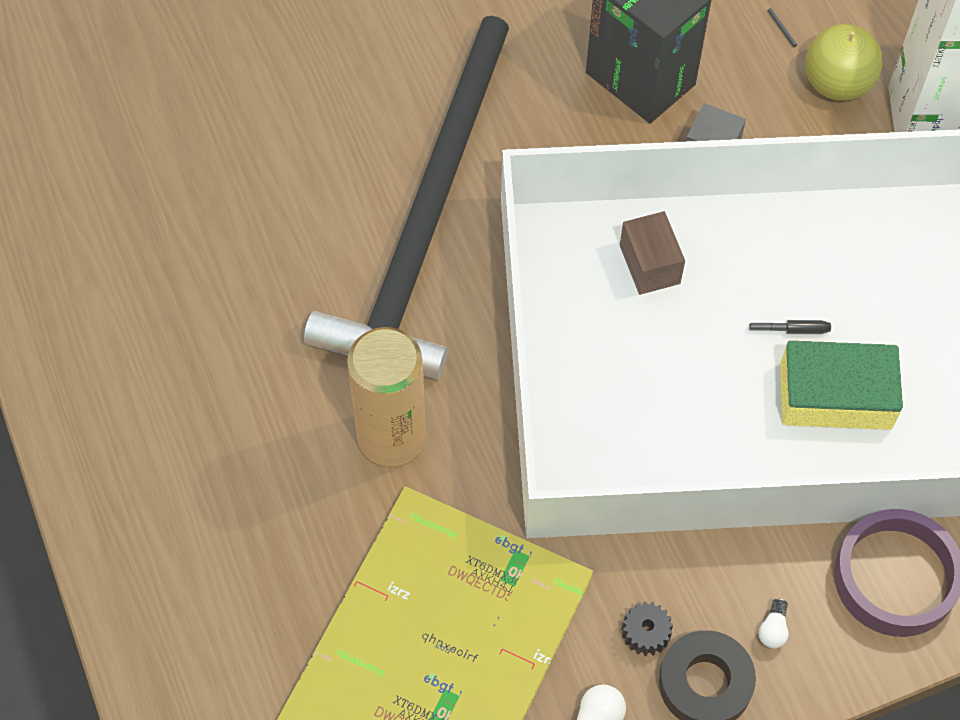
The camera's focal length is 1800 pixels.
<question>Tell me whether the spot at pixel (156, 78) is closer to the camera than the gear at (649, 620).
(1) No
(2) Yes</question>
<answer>(1) No</answer>
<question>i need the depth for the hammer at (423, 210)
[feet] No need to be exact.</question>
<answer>5 feet</answer>
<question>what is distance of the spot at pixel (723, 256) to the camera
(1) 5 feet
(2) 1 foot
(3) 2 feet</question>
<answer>(1) 5 feet</answer>
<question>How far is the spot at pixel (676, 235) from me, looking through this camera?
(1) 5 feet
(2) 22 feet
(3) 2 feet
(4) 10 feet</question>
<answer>(1) 5 feet</answer>
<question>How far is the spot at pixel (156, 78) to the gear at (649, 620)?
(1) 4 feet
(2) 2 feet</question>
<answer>(2) 2 feet</answer>
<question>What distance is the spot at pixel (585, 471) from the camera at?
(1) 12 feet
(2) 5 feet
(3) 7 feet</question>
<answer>(2) 5 feet</answer>
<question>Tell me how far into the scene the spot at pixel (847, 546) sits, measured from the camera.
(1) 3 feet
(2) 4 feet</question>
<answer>(2) 4 feet</answer>
